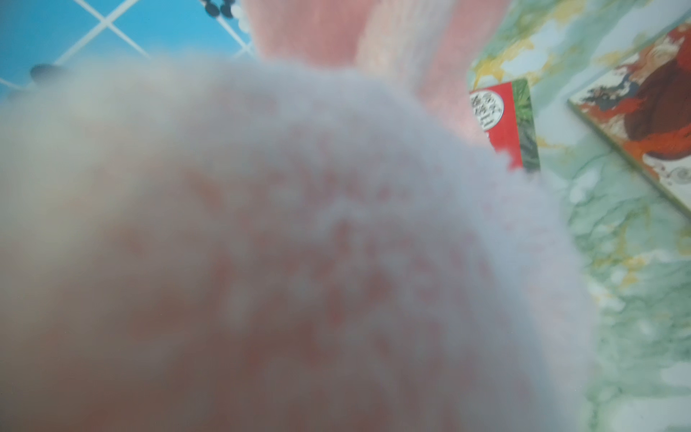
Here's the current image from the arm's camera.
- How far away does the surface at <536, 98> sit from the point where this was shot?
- 0.220 metres
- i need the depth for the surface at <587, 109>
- 0.198 metres
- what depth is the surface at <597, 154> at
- 0.193 metres
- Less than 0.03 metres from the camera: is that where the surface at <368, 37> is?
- No
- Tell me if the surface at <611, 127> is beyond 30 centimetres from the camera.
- No
